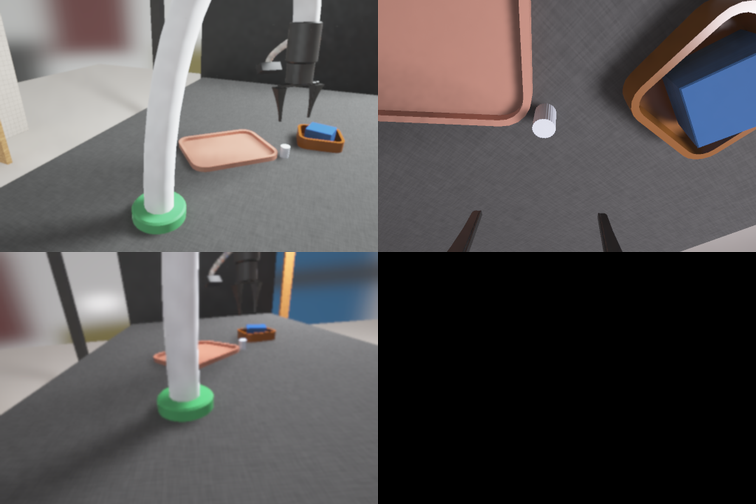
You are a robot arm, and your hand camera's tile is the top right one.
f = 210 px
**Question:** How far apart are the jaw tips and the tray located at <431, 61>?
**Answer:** 147 mm

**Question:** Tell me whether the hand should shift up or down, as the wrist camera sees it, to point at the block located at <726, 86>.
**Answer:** Up

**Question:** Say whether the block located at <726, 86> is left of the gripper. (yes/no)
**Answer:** No

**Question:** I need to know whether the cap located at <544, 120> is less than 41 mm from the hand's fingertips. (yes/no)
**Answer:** No

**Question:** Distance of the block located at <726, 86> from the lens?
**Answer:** 145 mm

